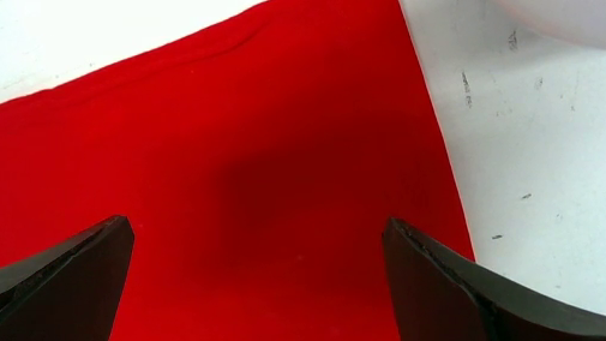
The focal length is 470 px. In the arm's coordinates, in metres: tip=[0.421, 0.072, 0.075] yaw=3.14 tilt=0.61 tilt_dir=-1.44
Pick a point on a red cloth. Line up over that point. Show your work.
Red cloth: at (258, 145)
Going straight down, the gripper lands at: (275, 175)
Offset right in the picture ≈ -0.008 m
Offset up in the picture ≈ 0.013 m
Picture right, in the arm's axes = (cos(yaw), sin(yaw)) = (cos(3.14), sin(3.14)) = (-1.000, 0.002)
Picture up, in the arm's axes = (-sin(yaw), cos(yaw)) = (-0.002, -1.000)
Move = offset right × picture right + offset up × picture up = -0.008 × (-1.000, 0.002) + 0.013 × (-0.002, -1.000) = (0.008, -0.013) m
New position = tip + move = (0.421, 0.072) + (0.008, -0.013) = (0.429, 0.059) m
Length of the move = √(0.008² + (-0.013)²) = 0.015 m
Lined up already (within 0.02 m)? 0.015 < 0.02, so yes
